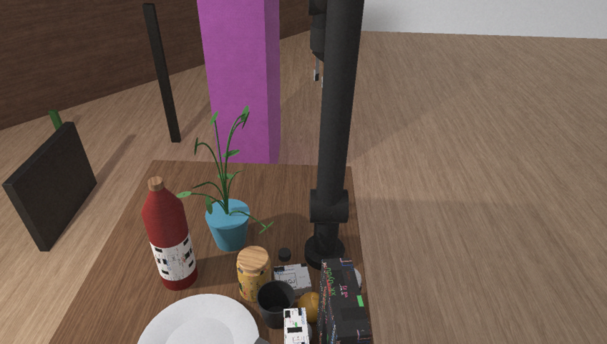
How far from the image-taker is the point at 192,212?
1170 mm

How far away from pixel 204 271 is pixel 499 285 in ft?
4.835

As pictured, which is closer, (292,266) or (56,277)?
(292,266)

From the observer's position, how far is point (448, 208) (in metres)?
2.253

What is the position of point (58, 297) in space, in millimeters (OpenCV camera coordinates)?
(-1090, 559, 1717)

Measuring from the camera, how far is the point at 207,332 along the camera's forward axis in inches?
33.92

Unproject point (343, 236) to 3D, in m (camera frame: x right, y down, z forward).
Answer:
(0.116, 0.184, 1.109)

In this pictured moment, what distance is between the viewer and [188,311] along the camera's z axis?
2.935 feet

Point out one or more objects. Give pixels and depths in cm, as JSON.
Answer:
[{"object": "cup", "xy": [275, 302], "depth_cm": 91.2}, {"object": "box", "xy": [341, 305], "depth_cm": 65.9}, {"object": "cap", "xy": [284, 254], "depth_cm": 102.3}, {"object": "jar", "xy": [253, 271], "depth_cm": 85.9}]

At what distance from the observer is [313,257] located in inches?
39.31

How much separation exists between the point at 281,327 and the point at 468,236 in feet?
5.003

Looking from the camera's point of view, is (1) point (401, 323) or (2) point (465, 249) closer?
(1) point (401, 323)

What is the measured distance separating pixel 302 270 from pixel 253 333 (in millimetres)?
196

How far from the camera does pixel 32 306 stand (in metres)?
1.680

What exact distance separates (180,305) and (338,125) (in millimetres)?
555

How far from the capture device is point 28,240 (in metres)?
1.977

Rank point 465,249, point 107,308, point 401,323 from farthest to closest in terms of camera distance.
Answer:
point 465,249, point 401,323, point 107,308

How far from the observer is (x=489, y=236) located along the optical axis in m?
2.083
